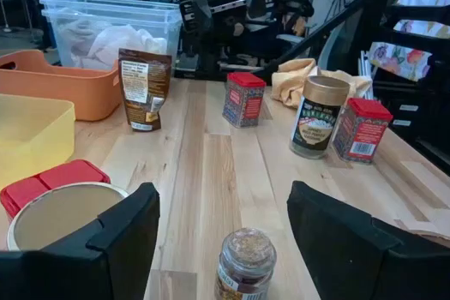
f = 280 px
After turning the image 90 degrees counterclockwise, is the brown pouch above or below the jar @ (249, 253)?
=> Below.
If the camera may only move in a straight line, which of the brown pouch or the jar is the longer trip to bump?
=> The brown pouch.
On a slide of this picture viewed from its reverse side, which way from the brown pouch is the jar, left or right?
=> Left.
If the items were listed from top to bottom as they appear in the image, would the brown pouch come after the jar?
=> No.
